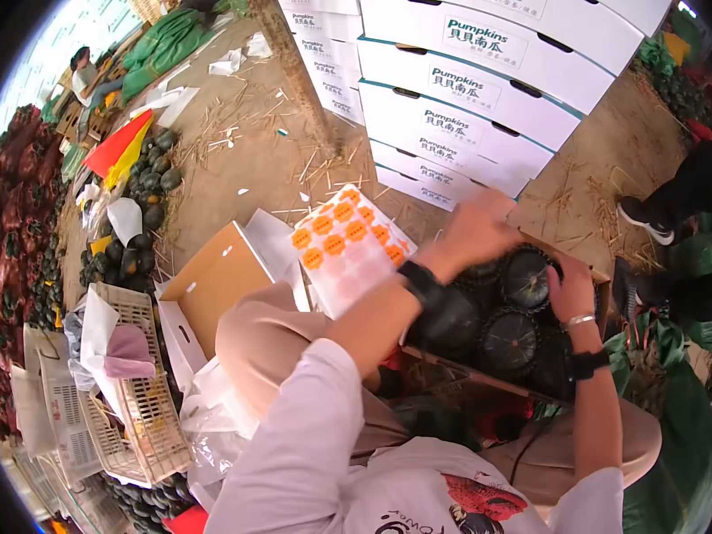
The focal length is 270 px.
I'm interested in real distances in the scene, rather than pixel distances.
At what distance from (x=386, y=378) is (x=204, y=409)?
1.810 ft

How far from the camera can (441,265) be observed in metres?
0.327

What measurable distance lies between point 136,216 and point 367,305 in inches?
39.12

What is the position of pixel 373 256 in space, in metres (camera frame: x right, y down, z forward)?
(0.044, -0.025, 0.694)

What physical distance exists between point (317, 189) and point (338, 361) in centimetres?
61.1

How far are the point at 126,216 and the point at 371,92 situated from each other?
3.376 ft

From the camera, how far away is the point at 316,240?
724mm

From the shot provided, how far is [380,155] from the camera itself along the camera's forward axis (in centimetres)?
62.5

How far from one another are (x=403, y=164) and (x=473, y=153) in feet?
0.653

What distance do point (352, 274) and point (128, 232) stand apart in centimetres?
84.0

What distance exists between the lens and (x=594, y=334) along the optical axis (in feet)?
0.824

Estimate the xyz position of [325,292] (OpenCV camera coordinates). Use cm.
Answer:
(-8.0, 6.6, 70.4)

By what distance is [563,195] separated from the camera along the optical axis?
0.661 metres

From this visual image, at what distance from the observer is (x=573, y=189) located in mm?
665

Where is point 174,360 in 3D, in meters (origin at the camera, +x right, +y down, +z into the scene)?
(-0.558, 0.275, 0.663)

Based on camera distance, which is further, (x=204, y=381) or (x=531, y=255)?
(x=204, y=381)

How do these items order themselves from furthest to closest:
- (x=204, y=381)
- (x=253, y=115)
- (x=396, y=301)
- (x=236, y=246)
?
(x=253, y=115)
(x=236, y=246)
(x=204, y=381)
(x=396, y=301)

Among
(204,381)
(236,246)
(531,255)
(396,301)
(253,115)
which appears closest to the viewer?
(396,301)

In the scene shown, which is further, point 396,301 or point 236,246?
point 236,246

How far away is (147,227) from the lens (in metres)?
0.853

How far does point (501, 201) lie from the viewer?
0.348 meters

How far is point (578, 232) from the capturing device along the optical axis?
0.632 m
